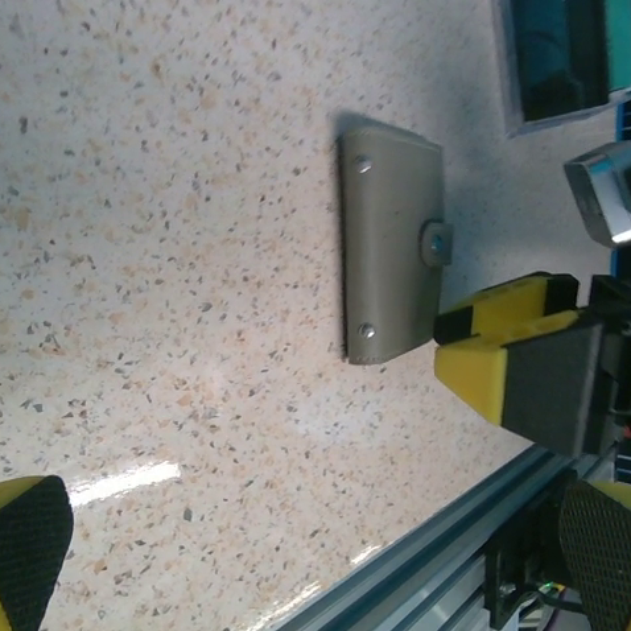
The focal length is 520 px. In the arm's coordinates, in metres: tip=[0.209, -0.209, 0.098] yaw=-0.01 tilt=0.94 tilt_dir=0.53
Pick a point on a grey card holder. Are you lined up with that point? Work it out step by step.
Grey card holder: pixel (396, 238)
Where the gripper would land, going straight down: (87, 422)
Gap right in the image ~ 0.139 m
Gap up in the image ~ 0.063 m
Image right, in the arm's axes = (cos(yaw), sin(yaw)) = (cos(-0.01), sin(-0.01)) = (1.000, -0.010)
Image up, in the arm's axes = (-sin(yaw), cos(yaw)) = (0.010, 1.000)
Move = gap right * image right + gap up * image up = 0.139 * (1.000, -0.010) + 0.063 * (0.010, 1.000) = (0.140, 0.062) m
Target = tip + move = (0.209, -0.209) + (0.140, 0.062) = (0.349, -0.147) m
Distance to move = sqrt(0.140**2 + 0.062**2) = 0.153 m
Lined up (within 0.02 m)? 0.153 >= 0.02, so no
